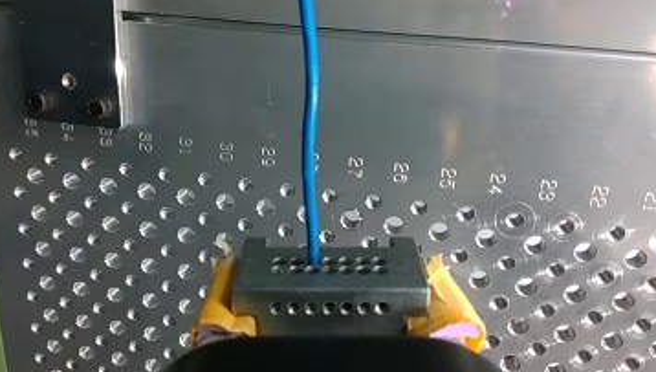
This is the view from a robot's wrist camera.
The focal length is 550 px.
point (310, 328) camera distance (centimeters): 12
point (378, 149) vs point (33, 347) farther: point (33, 347)
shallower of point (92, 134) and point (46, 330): point (92, 134)
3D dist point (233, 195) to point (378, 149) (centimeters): 7
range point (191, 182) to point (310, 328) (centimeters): 16
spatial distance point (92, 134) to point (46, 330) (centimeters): 12
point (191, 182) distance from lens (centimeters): 26
